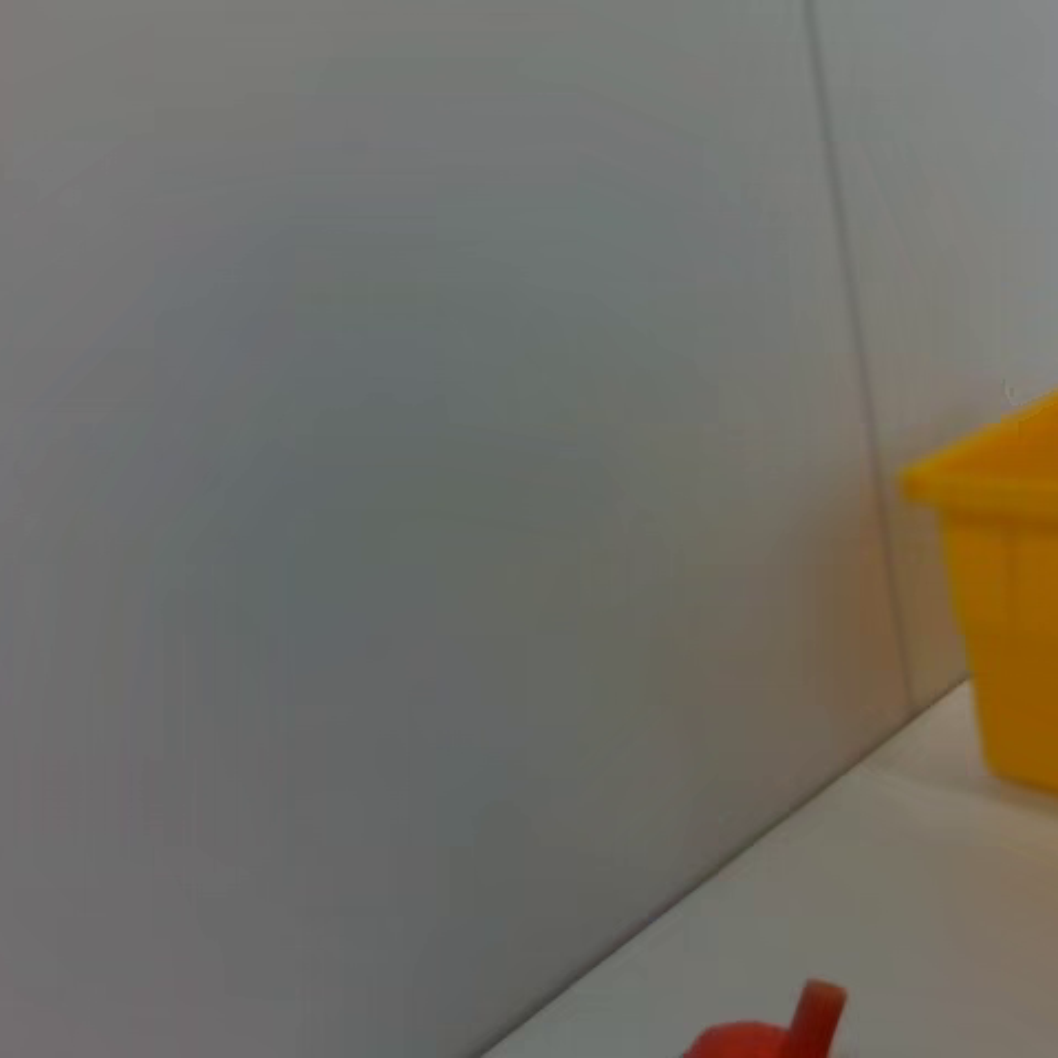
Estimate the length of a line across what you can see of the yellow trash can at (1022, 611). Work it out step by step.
Actual size ≈ 12.8 cm
Opposite edges: (1022, 411), (1022, 781)
Size in pixels = 781 - 411 = 370 px
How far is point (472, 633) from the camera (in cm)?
38.5
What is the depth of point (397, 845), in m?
0.38
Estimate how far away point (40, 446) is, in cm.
30.5
